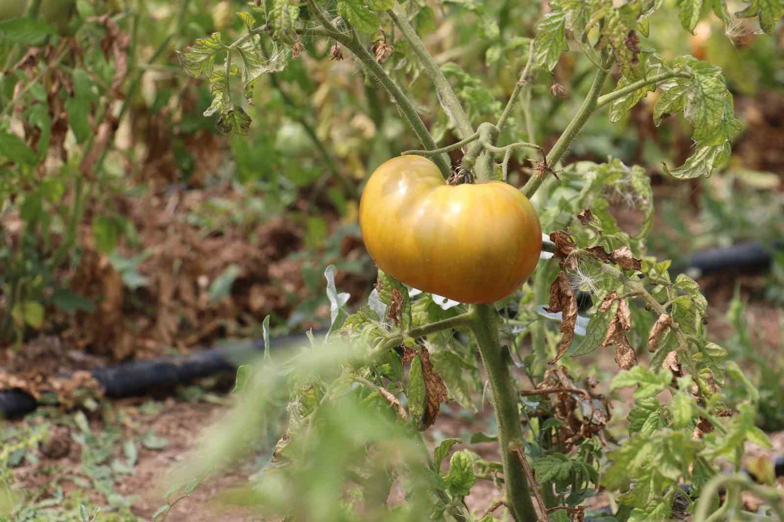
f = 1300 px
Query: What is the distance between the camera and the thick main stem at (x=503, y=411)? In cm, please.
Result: About 70.5 cm from the camera.
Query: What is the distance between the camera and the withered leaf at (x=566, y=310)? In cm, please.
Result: About 65.5 cm from the camera.
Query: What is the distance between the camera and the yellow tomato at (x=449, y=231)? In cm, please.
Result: About 61.1 cm from the camera.
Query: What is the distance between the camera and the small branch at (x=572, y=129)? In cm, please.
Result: About 66.2 cm from the camera.
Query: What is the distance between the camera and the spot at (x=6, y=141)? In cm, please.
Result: About 91.0 cm from the camera.
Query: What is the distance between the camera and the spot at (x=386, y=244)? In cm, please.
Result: About 62.9 cm from the camera.
